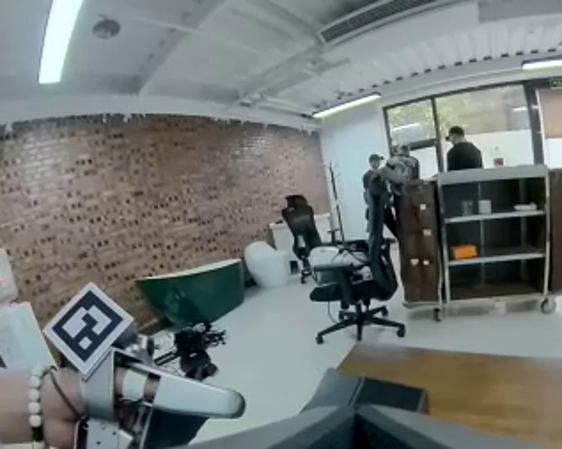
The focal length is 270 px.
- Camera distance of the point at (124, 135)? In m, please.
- The point at (124, 135) is at a depth of 2.86 m.
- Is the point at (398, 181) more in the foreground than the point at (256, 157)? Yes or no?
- Yes
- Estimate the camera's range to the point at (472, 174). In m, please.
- From the lens, the point at (472, 174) is about 1.36 m away.
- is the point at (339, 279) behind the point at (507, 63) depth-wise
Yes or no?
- No
